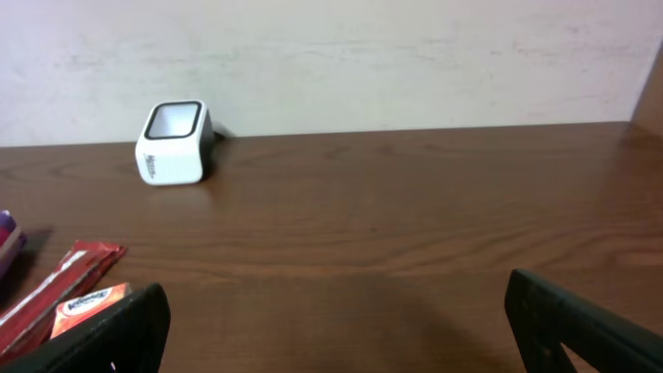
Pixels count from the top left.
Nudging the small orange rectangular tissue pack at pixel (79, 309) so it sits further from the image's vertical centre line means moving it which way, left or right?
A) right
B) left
B
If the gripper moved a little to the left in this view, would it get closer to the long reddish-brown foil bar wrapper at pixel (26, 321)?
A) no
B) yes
B
